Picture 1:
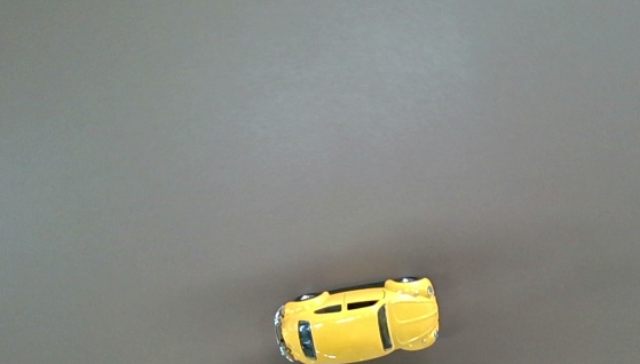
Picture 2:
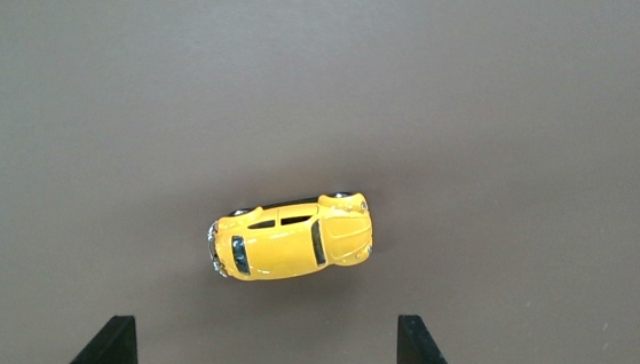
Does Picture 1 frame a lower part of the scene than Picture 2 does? No
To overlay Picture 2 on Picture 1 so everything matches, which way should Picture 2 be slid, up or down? Down
